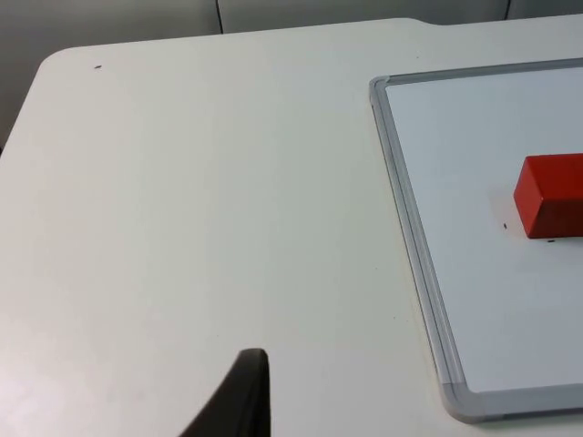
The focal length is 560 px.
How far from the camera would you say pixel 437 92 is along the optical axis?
0.616 meters

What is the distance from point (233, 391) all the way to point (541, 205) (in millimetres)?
402

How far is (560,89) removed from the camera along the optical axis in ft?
1.982

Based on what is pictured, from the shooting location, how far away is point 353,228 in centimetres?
50.1

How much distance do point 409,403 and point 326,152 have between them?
27.2cm

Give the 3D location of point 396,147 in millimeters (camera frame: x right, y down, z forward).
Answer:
(102, -82, 561)

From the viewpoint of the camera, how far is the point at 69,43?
0.794 meters

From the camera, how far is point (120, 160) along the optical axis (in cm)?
58.0

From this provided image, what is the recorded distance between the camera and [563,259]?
0.457m

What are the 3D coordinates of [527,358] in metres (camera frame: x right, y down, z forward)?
(0.168, 0.093, 0.405)

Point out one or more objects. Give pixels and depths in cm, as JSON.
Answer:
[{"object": "red cube", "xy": [551, 195], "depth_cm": 43.3}]

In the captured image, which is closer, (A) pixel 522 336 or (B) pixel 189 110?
(A) pixel 522 336

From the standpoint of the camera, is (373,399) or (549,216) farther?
(549,216)

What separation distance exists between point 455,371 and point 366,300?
0.087m

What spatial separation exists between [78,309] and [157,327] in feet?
0.232

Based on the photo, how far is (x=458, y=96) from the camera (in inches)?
23.91

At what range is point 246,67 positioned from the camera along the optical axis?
2.225 ft

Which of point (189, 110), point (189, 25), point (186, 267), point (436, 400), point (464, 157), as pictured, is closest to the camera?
point (436, 400)
